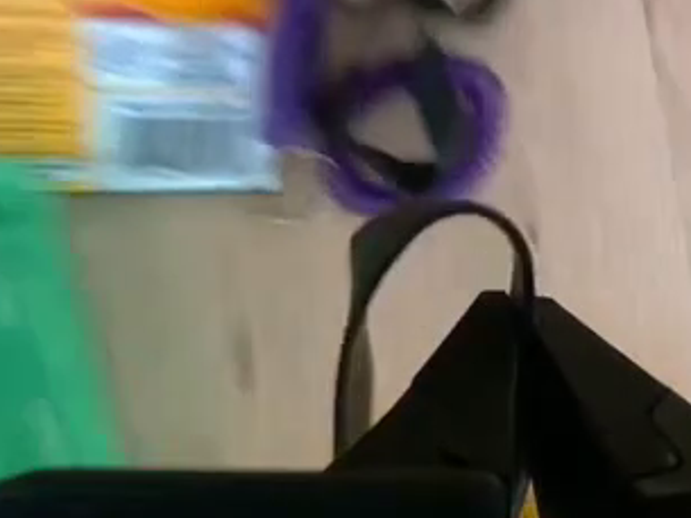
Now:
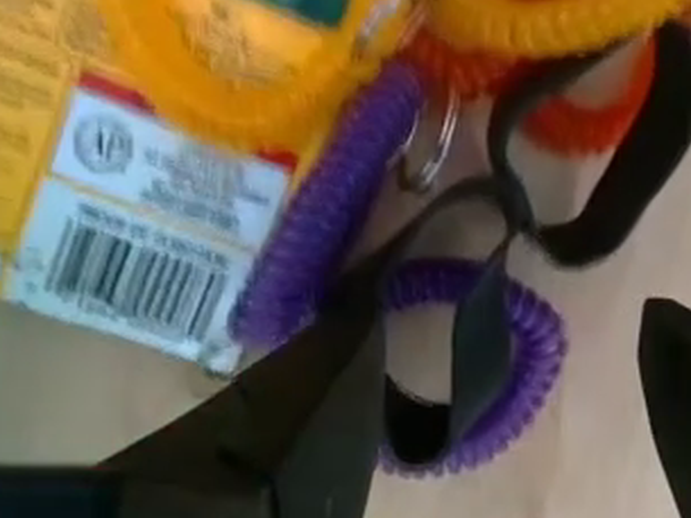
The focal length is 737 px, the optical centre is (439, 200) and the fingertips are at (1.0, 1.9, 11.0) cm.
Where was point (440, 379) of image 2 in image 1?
[419, 141]
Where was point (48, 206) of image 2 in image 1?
[103, 113]
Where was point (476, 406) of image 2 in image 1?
[455, 150]
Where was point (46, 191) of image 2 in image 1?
[97, 103]
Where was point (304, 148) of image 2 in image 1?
[262, 3]
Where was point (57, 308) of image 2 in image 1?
[136, 183]
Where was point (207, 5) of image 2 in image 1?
out of view
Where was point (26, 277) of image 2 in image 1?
[108, 168]
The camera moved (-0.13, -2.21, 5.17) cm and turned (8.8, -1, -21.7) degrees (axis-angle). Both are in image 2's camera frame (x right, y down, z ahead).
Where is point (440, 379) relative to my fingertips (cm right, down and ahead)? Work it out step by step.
In image 1: (419, 141)
Lens distortion: small
Corrected for the turn = (419, 141) rotated by (-8.8, 1, 21.7) degrees = (434, 251)
Shift in y = 251 - 379 = -128 px
Pixels from centre = 251 - 200 = 51 px
Depth = (focal length × move down - pixels from centre × move ahead) / shift = (737 × (-2.21) - 51 × 5.17) / (-128) = (-1628.77 - 263.67) / (-128) = -1892.44 / (-128) = 14.8 cm
Right of the camera = (x - centre x) × depth / focal length = (440 - 439) × 14.8 / 737 = 0.0 cm
Down from the camera = (y - centre y) × depth / focal length = (379 - 200) × 14.8 / 737 = 3.6 cm
From the fingertips = (right, down, depth) - fingertips = (0.0, 3.6, 14.8) - (1.0, 1.9, 11.0) = (-1.0, 1.7, 3.8) cm
Between the fingers? no
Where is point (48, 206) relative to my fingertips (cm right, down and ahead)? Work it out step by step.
In image 1: (103, 113)
Lens distortion: small
Corrected for the turn = (103, 113) rotated by (-8.8, 1, 21.7) degrees = (158, 112)
Shift in x = 158 - 48 = 110 px
Pixels from centre = 158 - 439 = -281 px
Depth = (focal length × move right - pixels from centre × move ahead) / shift = (737 × (-0.13) - (-281) × 5.17) / 110 = (-95.81 - (-1452.77)) / 110 = 1356.96 / 110 = 12.3 cm
Right of the camera = (x - centre x) × depth / focal length = (48 - 439) × 12.3 / 737 = -6.5 cm
Down from the camera = (y - centre y) × depth / focal length = (206 - 200) × 12.3 / 737 = 0.1 cm
From the fingertips = (right, down, depth) - fingertips = (-6.5, 0.1, 12.3) - (1.0, 1.9, 11.0) = (-7.5, -1.8, 1.3) cm
Between the fingers? no
